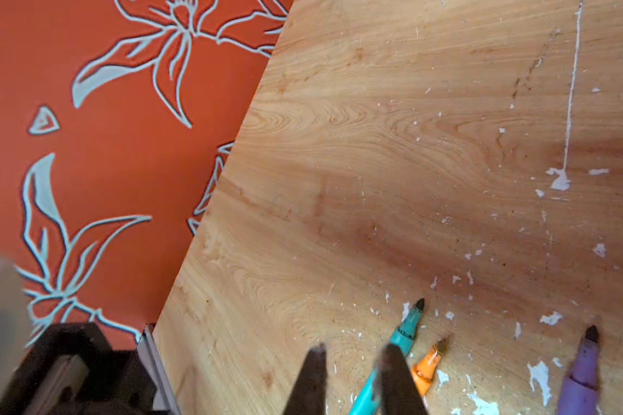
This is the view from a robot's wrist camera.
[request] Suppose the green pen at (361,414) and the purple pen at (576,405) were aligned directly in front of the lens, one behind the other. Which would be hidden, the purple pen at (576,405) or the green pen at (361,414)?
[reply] the green pen
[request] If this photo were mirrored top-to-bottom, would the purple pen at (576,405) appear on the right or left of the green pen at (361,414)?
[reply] right
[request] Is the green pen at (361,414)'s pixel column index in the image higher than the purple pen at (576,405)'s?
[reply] no
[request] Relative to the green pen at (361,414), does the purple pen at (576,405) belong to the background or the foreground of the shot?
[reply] the foreground
